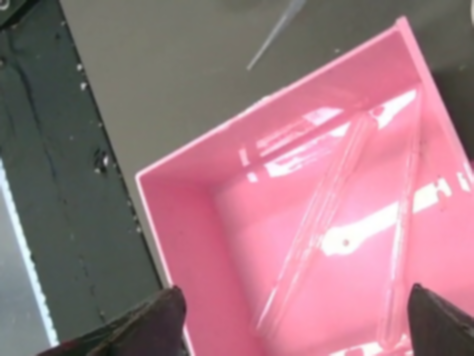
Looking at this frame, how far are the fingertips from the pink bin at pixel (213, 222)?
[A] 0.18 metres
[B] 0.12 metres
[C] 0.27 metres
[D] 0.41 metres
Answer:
[A]
